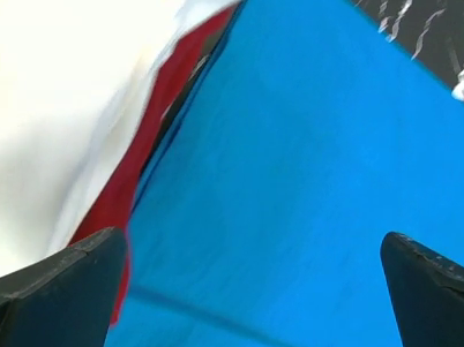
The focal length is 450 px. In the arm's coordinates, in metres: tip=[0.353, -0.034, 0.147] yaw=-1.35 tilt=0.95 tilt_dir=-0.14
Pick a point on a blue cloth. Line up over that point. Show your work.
Blue cloth: at (315, 142)
Spot straight below the gripper: (156, 218)
Offset right in the picture ≈ 0.113 m
Offset up in the picture ≈ 0.051 m
Picture right, in the arm's axes = (cos(yaw), sin(yaw)) = (cos(-1.35), sin(-1.35)) = (0.219, -0.976)
Picture up, in the arm's axes = (-sin(yaw), cos(yaw)) = (0.976, 0.219)
Move = offset right · picture right + offset up · picture up = 0.113 · (0.219, -0.976) + 0.051 · (0.976, 0.219) = (0.075, -0.099) m
Goal = tip + move = (0.353, -0.034) + (0.075, -0.099) = (0.428, -0.133) m
Length of the move = √(0.075² + (-0.099)²) = 0.124 m
Lined up before the move (within 0.02 m)? 0.124 ≥ 0.02, so no
